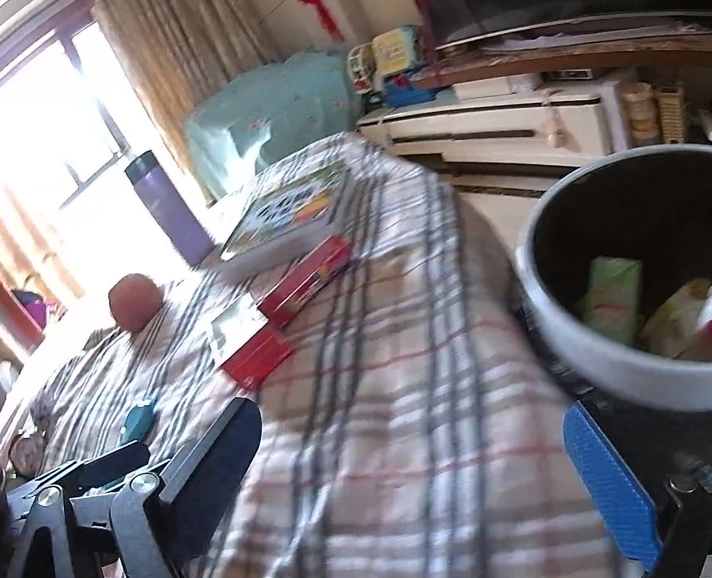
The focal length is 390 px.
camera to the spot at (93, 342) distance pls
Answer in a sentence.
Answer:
The camera is 59 cm from the spot at (93, 342).
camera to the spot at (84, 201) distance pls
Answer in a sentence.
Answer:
The camera is 309 cm from the spot at (84, 201).
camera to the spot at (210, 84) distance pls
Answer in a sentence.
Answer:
The camera is 220 cm from the spot at (210, 84).
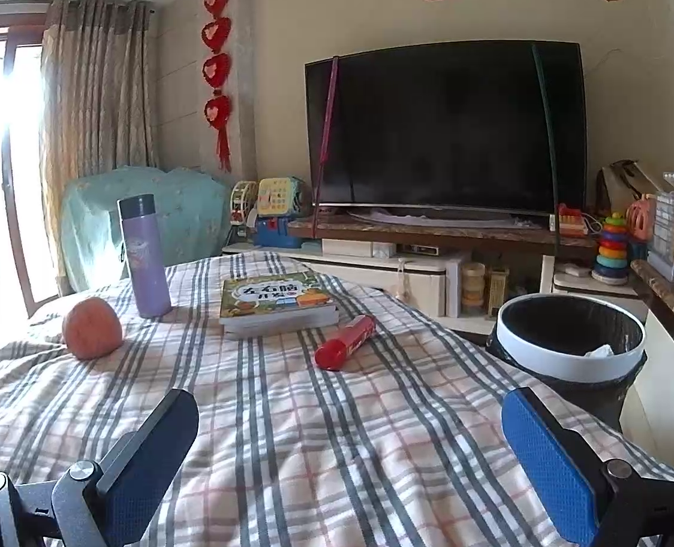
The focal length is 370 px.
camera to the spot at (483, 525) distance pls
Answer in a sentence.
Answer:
The camera is 18 cm from the spot at (483, 525).
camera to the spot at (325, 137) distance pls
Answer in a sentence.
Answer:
The camera is 151 cm from the spot at (325, 137).
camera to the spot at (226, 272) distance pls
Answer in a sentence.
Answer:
The camera is 73 cm from the spot at (226, 272).
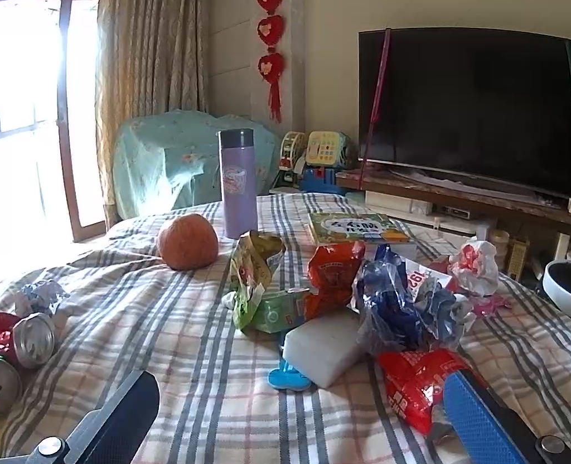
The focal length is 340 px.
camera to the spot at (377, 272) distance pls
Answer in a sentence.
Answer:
The camera is 28 cm from the spot at (377, 272).
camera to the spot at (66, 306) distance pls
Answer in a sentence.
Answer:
The camera is 37 cm from the spot at (66, 306).
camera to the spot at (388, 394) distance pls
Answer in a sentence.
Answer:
The camera is 24 cm from the spot at (388, 394).
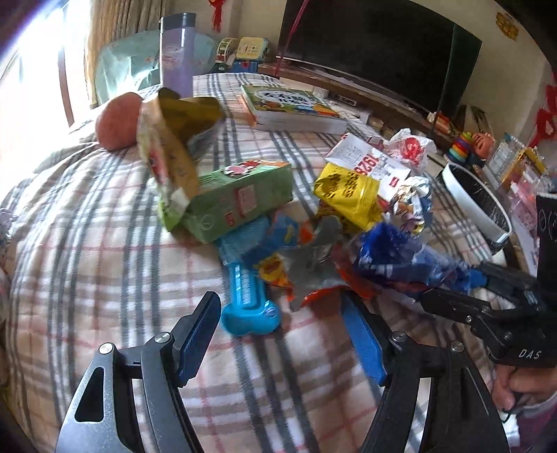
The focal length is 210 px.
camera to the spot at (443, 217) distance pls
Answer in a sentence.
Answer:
The camera is 24 cm from the spot at (443, 217).
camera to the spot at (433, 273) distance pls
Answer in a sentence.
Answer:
The camera is 12 cm from the spot at (433, 273).
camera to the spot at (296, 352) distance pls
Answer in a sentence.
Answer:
The camera is 12 cm from the spot at (296, 352).
